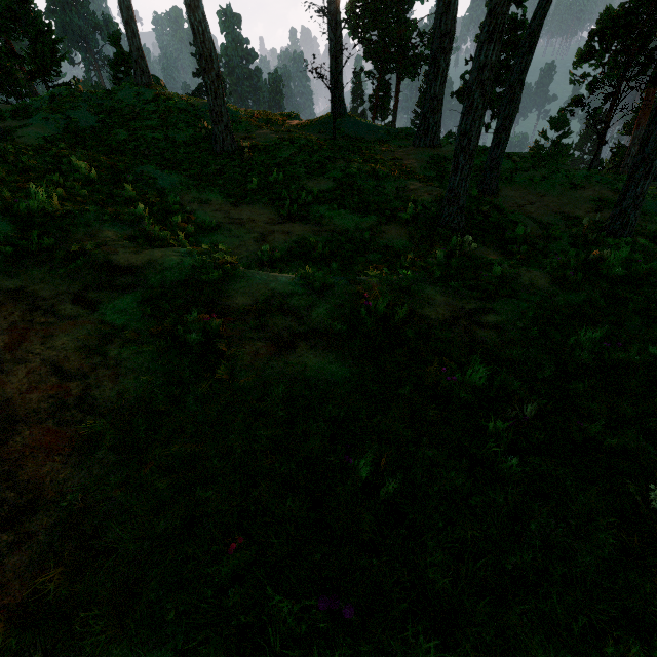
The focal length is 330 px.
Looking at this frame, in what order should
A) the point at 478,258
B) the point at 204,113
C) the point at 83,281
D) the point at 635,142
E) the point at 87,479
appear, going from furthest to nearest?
the point at 635,142 > the point at 204,113 > the point at 478,258 > the point at 83,281 > the point at 87,479

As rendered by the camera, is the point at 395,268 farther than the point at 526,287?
Yes

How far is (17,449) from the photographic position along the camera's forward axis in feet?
9.55

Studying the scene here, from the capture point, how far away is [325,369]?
3945 millimetres

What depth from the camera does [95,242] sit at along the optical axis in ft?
19.2

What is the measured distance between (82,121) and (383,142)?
52.5ft

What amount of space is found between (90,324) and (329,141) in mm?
17016

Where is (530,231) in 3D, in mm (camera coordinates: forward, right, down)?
(10539, 6472, -3112)

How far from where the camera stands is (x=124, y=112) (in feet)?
59.0

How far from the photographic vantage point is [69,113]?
1580cm

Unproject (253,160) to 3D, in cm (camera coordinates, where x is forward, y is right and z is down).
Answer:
(1445, -332, -738)

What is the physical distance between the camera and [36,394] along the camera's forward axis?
3.43 m

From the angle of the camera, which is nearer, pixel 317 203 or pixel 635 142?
pixel 317 203

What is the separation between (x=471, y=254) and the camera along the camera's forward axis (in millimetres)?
7445

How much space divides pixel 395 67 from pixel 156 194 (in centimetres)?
5322

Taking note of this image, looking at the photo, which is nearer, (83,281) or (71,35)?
(83,281)

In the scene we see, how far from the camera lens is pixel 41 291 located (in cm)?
509

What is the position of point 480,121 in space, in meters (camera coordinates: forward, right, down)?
(8.53, 3.96, -5.37)

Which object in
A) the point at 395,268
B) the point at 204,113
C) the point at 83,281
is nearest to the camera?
the point at 83,281

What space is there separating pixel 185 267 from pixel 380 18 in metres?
59.3

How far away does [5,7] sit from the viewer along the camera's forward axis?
27.5 meters

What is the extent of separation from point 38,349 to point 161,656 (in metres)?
3.73

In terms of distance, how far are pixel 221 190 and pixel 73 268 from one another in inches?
326
